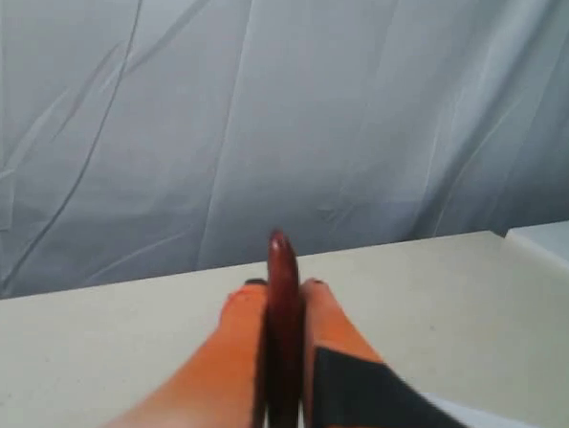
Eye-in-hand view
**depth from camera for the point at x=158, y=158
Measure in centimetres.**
58.5 cm

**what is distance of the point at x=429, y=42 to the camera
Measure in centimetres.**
74.4 cm

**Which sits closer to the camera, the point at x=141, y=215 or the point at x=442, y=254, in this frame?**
the point at x=141, y=215

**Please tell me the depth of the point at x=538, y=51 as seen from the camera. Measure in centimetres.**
90.6 cm

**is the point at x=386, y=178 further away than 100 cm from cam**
no

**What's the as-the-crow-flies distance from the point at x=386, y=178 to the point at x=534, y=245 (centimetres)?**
30.6 cm

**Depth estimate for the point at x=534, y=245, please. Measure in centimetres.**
88.4 cm

